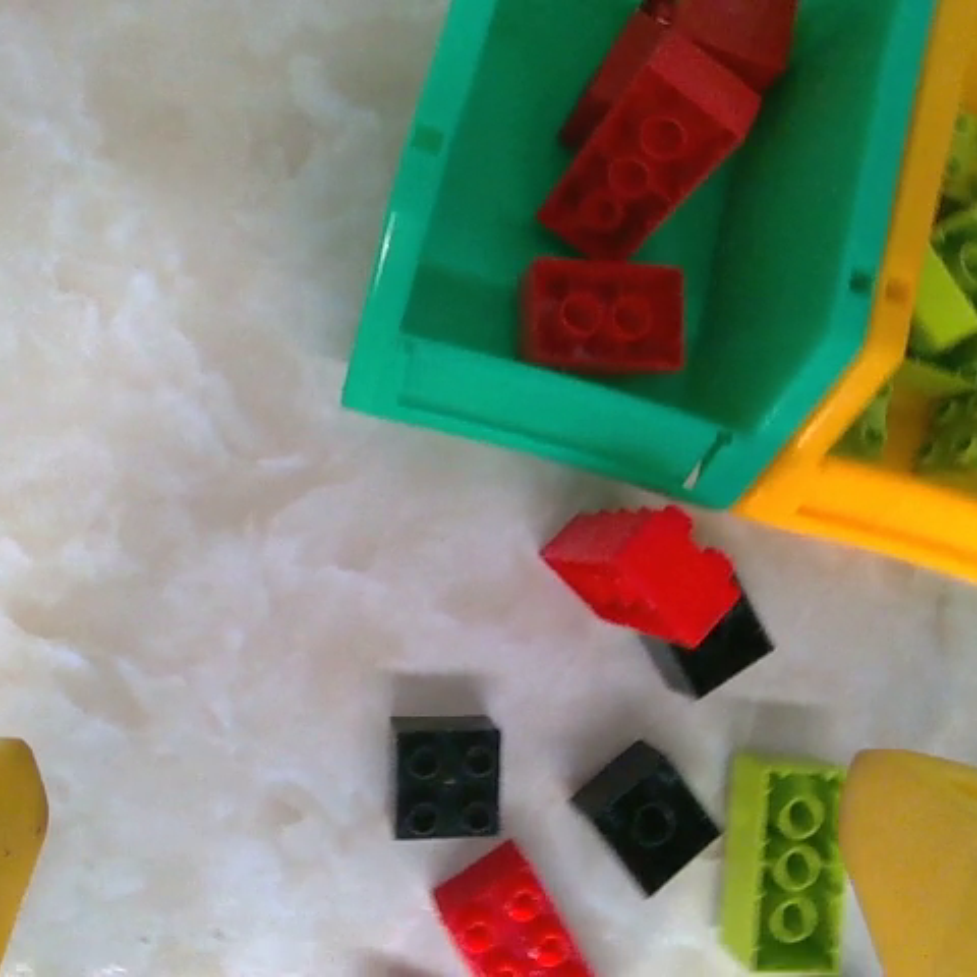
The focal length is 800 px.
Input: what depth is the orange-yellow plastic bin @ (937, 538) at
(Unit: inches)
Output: ~9.6 in
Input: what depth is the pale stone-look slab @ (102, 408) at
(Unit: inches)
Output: ~9.6 in
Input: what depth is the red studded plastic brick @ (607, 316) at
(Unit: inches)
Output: ~9.6 in
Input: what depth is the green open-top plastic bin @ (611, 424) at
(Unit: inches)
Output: ~8.9 in
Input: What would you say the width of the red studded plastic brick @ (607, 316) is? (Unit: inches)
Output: ~1.3 in
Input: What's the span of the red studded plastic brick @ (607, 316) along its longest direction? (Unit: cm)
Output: ~5.0 cm
